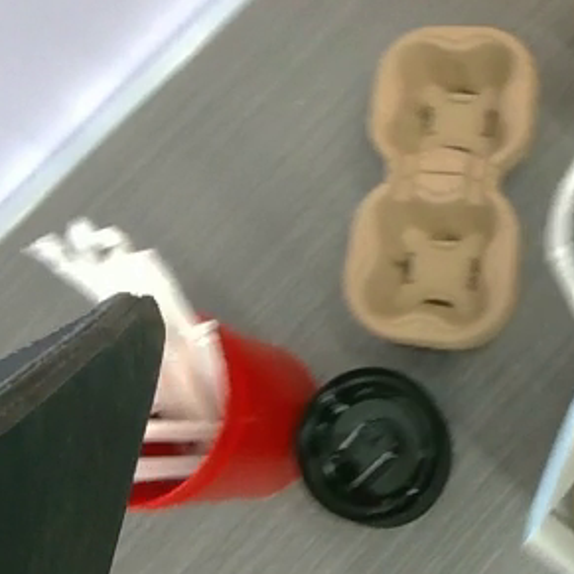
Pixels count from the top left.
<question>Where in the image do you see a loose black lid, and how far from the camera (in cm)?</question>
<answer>[371, 446], 46.2 centimetres</answer>
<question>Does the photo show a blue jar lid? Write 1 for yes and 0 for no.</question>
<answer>0</answer>
